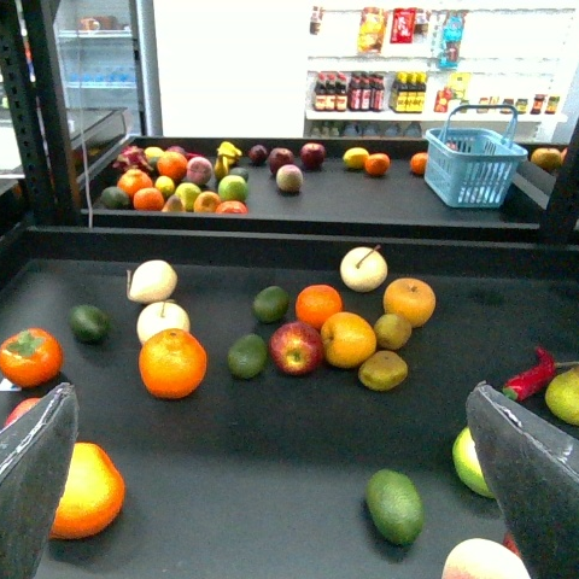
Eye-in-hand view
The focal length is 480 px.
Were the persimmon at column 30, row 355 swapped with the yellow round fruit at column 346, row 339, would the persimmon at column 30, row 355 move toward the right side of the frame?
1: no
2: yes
2
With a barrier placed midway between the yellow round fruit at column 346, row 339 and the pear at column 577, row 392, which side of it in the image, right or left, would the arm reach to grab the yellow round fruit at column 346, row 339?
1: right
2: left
2
